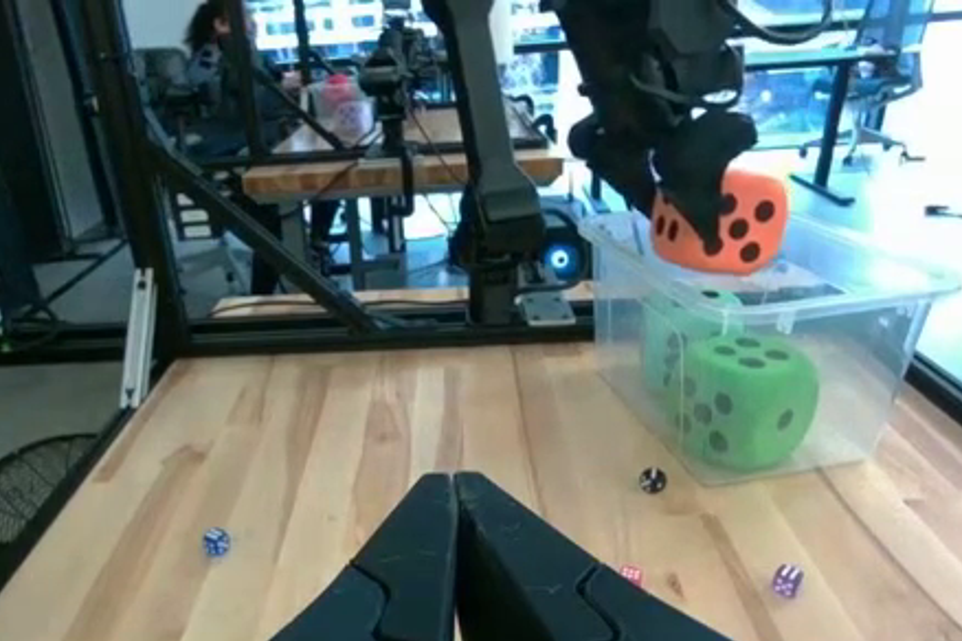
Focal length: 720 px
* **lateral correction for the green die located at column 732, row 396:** Right
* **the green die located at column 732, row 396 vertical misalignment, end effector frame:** Down by 4.9 inches
